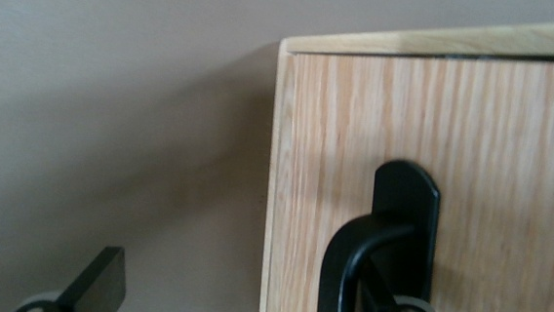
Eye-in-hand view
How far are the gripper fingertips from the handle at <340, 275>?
The separation between the fingertips and the handle at <340, 275> measures 0.055 meters.

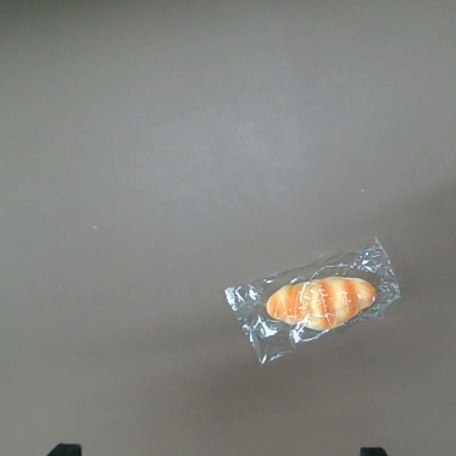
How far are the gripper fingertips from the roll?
The separation between the fingertips and the roll measures 0.427 meters.

